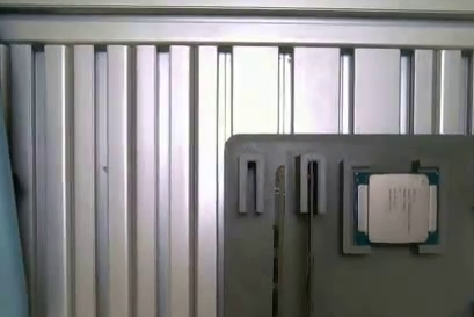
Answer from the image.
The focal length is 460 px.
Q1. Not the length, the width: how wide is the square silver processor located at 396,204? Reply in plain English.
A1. The true width of the square silver processor located at 396,204 is 4.8 cm.

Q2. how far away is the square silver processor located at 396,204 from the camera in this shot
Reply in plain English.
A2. From the lens, the square silver processor located at 396,204 is about 27.8 cm away.

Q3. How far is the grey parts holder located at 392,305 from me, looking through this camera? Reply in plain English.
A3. Measured from the camera, the grey parts holder located at 392,305 is 29.4 cm away.

